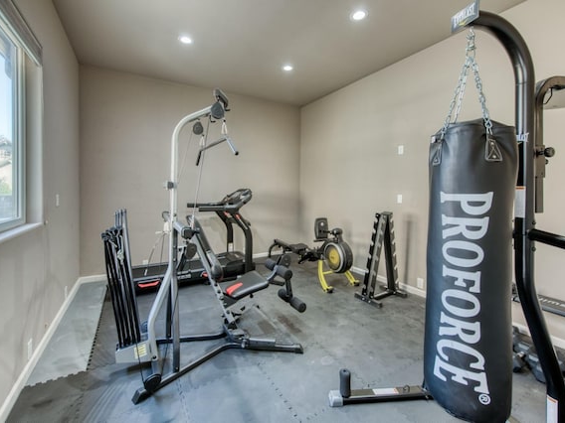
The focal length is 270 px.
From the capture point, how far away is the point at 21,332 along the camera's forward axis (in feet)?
5.68

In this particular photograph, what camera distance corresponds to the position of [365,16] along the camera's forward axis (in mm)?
2665

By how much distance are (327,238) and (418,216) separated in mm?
1185

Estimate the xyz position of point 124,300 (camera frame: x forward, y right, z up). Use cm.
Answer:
(187, -110, -62)

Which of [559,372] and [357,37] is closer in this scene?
[559,372]

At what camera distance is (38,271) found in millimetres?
2042

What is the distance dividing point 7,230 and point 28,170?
25.1 inches

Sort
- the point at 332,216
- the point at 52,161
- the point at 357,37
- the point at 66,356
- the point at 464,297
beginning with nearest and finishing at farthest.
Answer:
the point at 464,297 → the point at 66,356 → the point at 52,161 → the point at 357,37 → the point at 332,216

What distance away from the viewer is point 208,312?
9.77 ft

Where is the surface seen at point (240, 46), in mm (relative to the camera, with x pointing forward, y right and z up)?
(3186, -500, 1948)

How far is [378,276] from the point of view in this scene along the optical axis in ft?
13.1

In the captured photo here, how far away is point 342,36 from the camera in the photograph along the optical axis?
9.87ft

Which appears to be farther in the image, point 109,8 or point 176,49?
point 176,49

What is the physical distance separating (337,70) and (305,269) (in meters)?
3.08

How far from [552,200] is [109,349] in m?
3.97

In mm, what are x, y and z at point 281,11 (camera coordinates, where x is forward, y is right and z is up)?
(2568, -16, 1892)

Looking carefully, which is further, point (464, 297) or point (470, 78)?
point (470, 78)

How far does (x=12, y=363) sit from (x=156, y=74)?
3799 millimetres

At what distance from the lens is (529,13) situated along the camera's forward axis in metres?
2.50

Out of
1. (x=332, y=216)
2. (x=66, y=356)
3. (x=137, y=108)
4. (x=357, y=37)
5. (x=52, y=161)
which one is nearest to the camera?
(x=66, y=356)

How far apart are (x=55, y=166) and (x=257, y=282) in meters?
2.24

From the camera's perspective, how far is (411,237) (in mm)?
3563

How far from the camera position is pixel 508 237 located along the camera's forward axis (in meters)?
1.05
